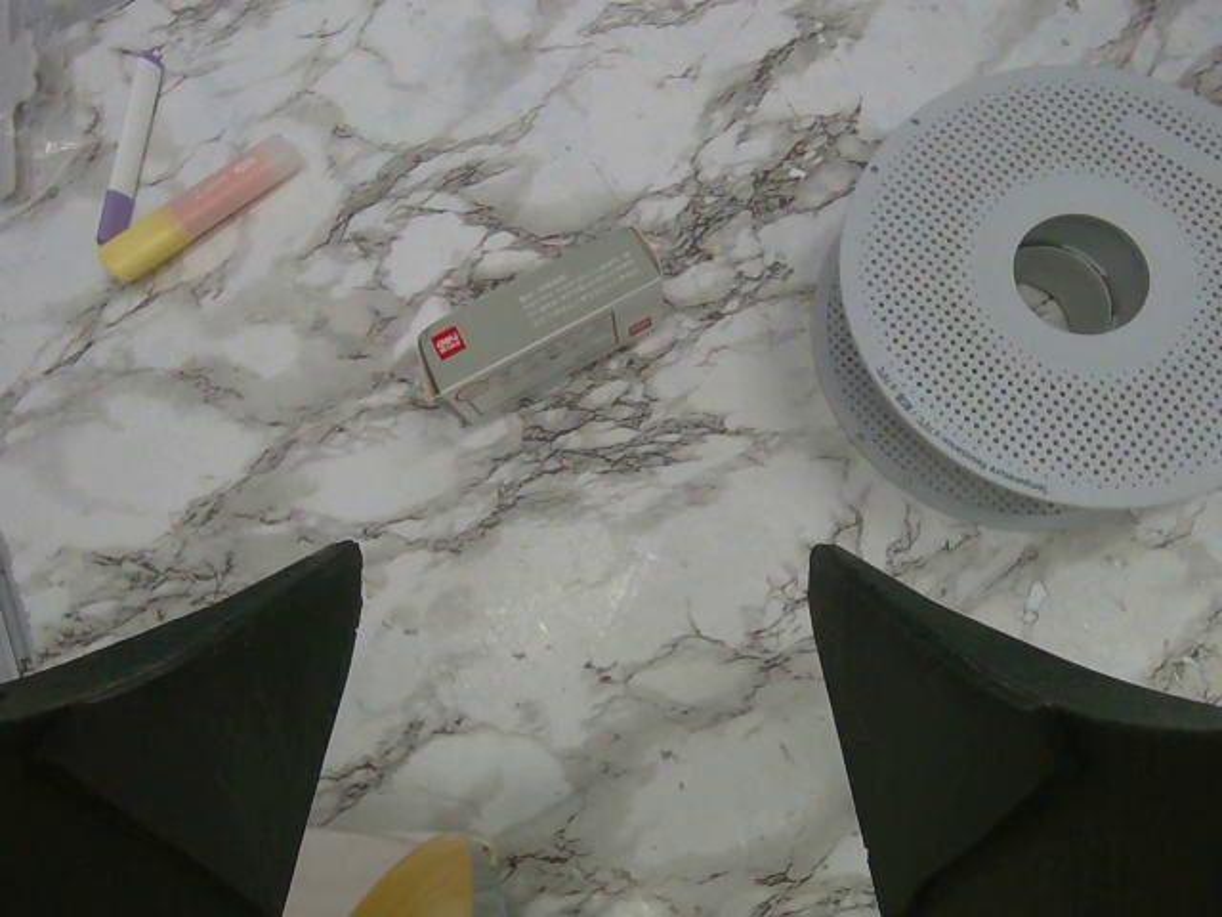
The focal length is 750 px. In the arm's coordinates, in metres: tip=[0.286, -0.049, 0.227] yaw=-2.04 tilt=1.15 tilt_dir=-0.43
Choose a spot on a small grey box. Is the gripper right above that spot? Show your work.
Small grey box: at (592, 300)
Going straight down, the gripper lands at: (639, 628)
Gap right in the picture: about -0.016 m
Gap up in the picture: about 0.139 m
Picture right, in the arm's axes = (cos(yaw), sin(yaw)) = (cos(-2.04), sin(-2.04)) = (-0.452, -0.892)
Picture up, in the arm's axes = (-sin(yaw), cos(yaw)) = (0.892, -0.452)
Move = gap right * picture right + gap up * picture up = -0.016 * (-0.452, -0.892) + 0.139 * (0.892, -0.452) = (0.131, -0.049) m
Goal = tip + move = (0.286, -0.049) + (0.131, -0.049) = (0.417, -0.098) m
Distance to move = sqrt(0.131^2 + (-0.049)^2) = 0.140 m
Lined up (within 0.02 m)? 0.140 >= 0.02, so no
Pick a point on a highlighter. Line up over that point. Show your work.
Highlighter: at (231, 190)
Going straight down, the gripper lands at: (639, 628)
Gap right in the picture: about -0.221 m
Gap up in the picture: about 0.235 m
Picture right, in the arm's axes = (cos(yaw), sin(yaw)) = (cos(-2.04), sin(-2.04)) = (-0.452, -0.892)
Picture up, in the arm's axes = (-sin(yaw), cos(yaw)) = (0.892, -0.452)
Move = gap right * picture right + gap up * picture up = -0.221 * (-0.452, -0.892) + 0.235 * (0.892, -0.452) = (0.310, 0.091) m
Goal = tip + move = (0.286, -0.049) + (0.310, 0.091) = (0.596, 0.042) m
Distance to move = sqrt(0.310^2 + 0.091^2) = 0.323 m
Lined up before moving (within 0.02 m)? 0.323 >= 0.02, so no
